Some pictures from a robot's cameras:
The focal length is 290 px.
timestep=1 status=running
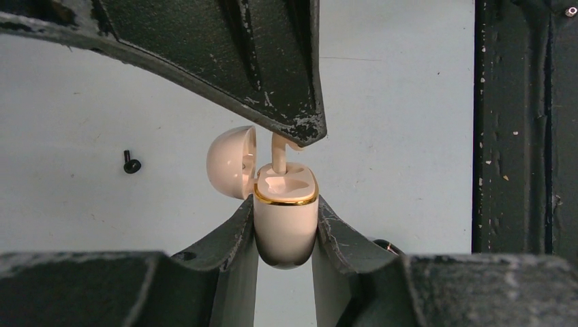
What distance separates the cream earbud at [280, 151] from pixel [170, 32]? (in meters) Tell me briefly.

Estimated: 0.056 m.

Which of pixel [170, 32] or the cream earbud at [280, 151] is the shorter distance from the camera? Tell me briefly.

That's pixel [170, 32].

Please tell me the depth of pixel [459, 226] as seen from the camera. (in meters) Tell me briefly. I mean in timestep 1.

Somewhere near 0.285 m.

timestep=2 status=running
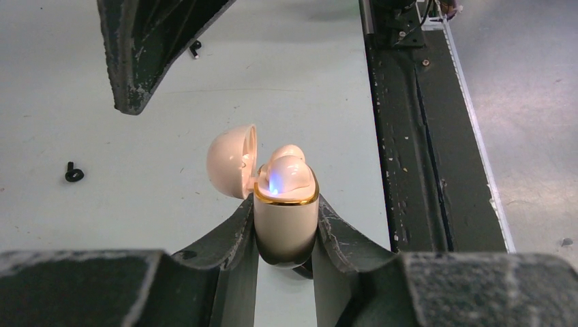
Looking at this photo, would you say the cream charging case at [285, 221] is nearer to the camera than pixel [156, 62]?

yes

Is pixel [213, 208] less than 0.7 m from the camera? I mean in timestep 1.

yes

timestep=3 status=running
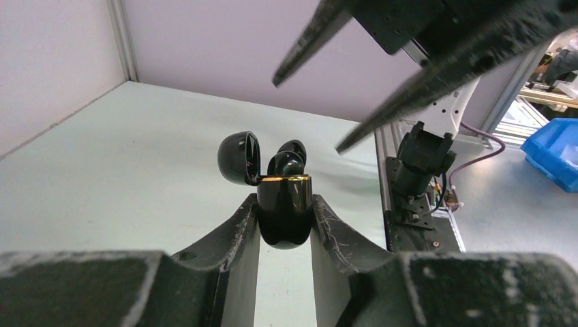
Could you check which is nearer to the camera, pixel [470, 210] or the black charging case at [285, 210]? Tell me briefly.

Going with the black charging case at [285, 210].

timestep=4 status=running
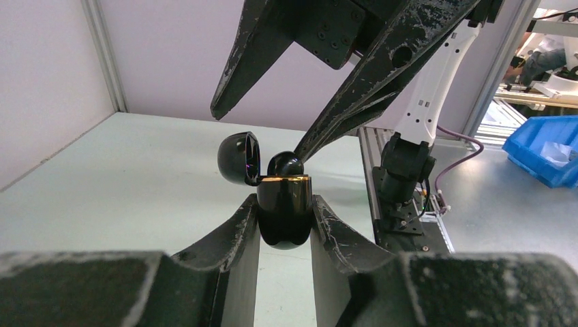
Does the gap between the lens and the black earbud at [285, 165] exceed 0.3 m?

no

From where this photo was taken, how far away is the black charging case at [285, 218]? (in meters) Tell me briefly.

Roughly 0.112 m from the viewpoint.

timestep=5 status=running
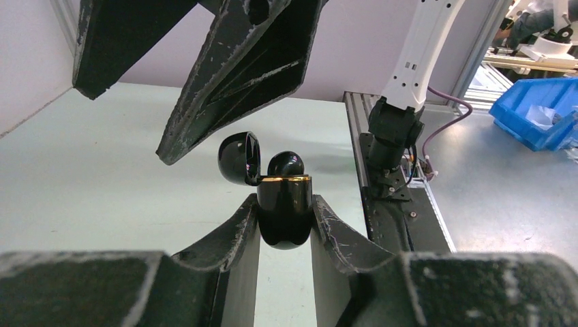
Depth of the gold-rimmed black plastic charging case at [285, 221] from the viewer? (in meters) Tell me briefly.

0.111 m or so.

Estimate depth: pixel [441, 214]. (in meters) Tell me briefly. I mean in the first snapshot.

Estimated at 0.289 m.

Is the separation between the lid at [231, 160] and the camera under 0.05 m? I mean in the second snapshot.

no

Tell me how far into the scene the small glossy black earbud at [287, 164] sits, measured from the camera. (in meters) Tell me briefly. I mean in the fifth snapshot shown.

0.117 m or so.

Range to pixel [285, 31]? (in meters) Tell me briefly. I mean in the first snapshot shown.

The camera is 0.094 m from pixel [285, 31].

